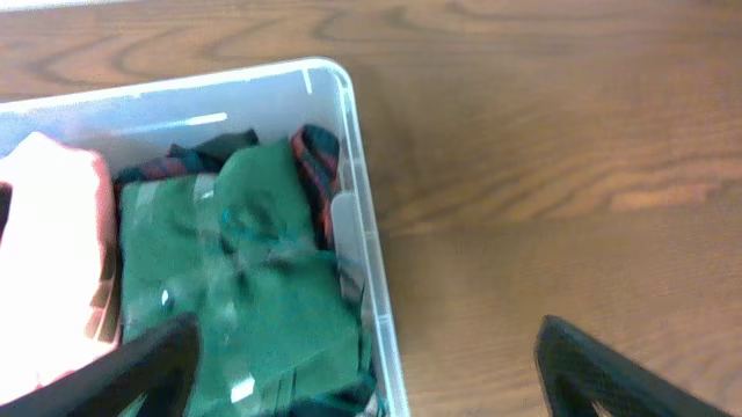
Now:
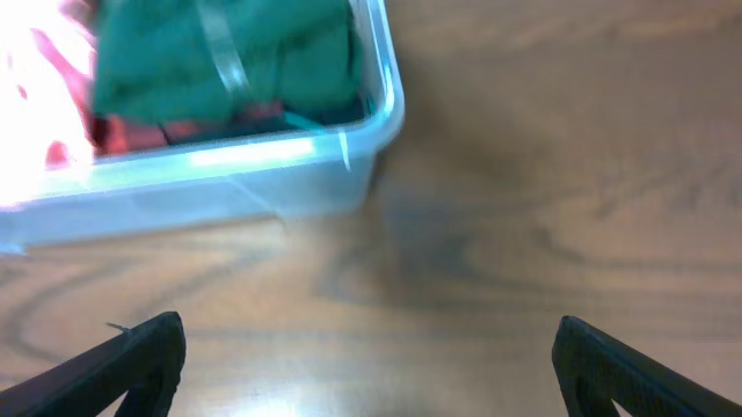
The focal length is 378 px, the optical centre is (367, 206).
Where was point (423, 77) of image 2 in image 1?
[426, 263]
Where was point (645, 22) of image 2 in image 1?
[637, 191]
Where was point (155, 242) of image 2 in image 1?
out of view
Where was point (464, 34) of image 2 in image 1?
[464, 210]
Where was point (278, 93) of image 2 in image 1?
[296, 402]
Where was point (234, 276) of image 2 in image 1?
out of view
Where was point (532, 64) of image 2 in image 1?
[531, 244]
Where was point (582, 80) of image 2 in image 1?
[579, 261]
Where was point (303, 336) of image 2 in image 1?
out of view
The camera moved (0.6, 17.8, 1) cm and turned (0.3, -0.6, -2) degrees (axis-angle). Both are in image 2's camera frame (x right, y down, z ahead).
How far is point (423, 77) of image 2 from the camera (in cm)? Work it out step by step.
Match in image 1: (426, 263)
Lens distortion: small
Without the rotation = (426, 263) rotated by (-0.3, 0.6, 2) degrees = (428, 267)
Disparity in y = 267 - 77 = 190 px
Pixels from centre = 267 - 206 = 61 px
Depth = (focal length · move down - pixels from centre · move ahead) / disparity = (378 · 17.8 - 61 · 1) / 190 = (6728.4 - 61) / 190 = 6667.4 / 190 = 35.1 cm
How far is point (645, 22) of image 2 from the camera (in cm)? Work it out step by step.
Match in image 1: (637, 191)
Lens distortion: small
Without the rotation = (637, 191) rotated by (-0.3, 0.6, 2) degrees = (643, 202)
Disparity in y = 202 - 22 = 180 px
Pixels from centre = 202 - 206 = -4 px
Depth = (focal length · move down - pixels from centre · move ahead) / disparity = (378 · 17.8 - (-4) · 1) / 180 = (6728.4 - (-4)) / 180 = 6732.4 / 180 = 37.4 cm
